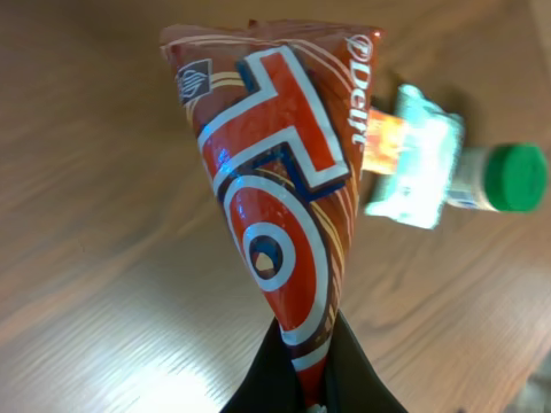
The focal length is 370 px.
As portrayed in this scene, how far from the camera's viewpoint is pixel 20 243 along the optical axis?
0.851 feet

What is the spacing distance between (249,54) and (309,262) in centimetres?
5.2

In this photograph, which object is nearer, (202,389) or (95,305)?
(95,305)

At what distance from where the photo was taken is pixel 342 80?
0.085 m

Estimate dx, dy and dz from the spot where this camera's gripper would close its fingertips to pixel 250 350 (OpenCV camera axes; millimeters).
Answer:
(-28, 91, 233)

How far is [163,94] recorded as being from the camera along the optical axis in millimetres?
287

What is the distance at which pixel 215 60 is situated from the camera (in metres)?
0.092

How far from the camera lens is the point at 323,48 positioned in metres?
0.087

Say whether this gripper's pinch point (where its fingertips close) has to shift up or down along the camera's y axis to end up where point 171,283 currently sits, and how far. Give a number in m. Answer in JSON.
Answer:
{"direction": "down", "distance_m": 0.026}

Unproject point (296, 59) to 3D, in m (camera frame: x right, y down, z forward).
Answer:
(0.005, -0.034, 0.085)

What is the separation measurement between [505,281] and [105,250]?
1.480 feet

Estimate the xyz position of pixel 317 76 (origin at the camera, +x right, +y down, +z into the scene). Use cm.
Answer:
(1.0, -3.0, 8.4)

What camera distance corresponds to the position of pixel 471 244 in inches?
16.62

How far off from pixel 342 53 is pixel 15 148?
25.0 cm

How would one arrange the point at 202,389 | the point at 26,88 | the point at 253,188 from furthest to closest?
the point at 202,389 → the point at 26,88 → the point at 253,188

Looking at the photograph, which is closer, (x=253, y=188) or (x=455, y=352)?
(x=253, y=188)

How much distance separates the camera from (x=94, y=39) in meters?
0.267

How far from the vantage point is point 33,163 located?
25.9 cm

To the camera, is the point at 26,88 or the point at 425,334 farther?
the point at 425,334

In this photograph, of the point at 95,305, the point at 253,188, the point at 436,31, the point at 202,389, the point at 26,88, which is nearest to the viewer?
the point at 253,188

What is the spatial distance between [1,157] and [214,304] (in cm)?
18.0

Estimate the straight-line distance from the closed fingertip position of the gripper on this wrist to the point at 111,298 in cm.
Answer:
23.0

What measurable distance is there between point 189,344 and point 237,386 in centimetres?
5.9

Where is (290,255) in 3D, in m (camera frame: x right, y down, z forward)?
(0.003, 0.010, 0.074)

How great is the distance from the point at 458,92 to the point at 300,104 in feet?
1.286

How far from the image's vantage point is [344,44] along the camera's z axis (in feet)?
0.289

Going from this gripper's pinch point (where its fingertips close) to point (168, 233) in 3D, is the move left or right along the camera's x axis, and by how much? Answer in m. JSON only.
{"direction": "left", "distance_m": 0.089}
